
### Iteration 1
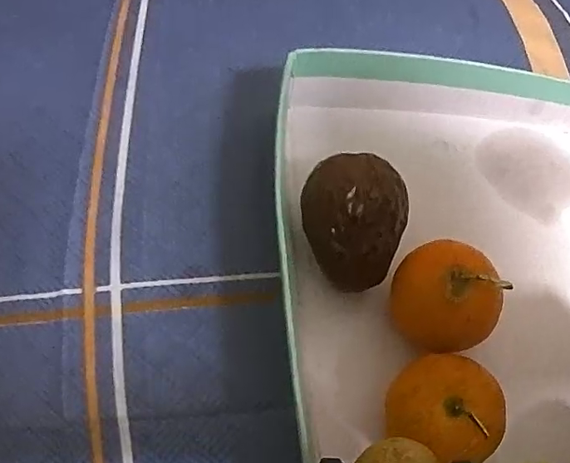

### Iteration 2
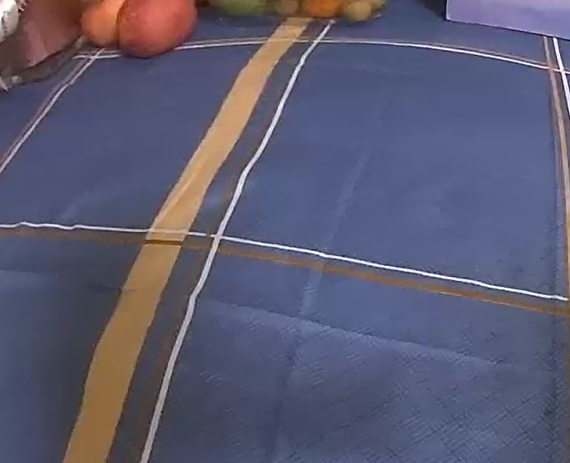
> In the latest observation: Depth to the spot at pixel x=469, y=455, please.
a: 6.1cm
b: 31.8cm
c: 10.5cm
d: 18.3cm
d
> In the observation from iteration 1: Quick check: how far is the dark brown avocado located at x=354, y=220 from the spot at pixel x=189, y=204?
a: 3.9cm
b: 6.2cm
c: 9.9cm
b
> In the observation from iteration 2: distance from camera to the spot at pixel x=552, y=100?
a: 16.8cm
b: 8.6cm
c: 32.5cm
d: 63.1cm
c
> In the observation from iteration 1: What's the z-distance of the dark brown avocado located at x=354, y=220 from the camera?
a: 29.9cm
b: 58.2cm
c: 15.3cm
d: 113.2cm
c
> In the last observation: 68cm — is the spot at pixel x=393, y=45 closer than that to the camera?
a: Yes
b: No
a
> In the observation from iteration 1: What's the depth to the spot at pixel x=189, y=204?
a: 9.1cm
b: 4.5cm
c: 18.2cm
c
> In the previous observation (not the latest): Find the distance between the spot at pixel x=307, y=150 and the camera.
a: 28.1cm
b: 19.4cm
b
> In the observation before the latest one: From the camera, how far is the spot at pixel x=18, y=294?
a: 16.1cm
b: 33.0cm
a
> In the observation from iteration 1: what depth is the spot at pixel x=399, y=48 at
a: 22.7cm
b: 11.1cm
a
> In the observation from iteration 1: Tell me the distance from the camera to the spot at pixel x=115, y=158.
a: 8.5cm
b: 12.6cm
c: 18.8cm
c
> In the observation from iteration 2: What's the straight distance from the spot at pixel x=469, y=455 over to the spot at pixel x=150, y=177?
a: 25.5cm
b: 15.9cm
a
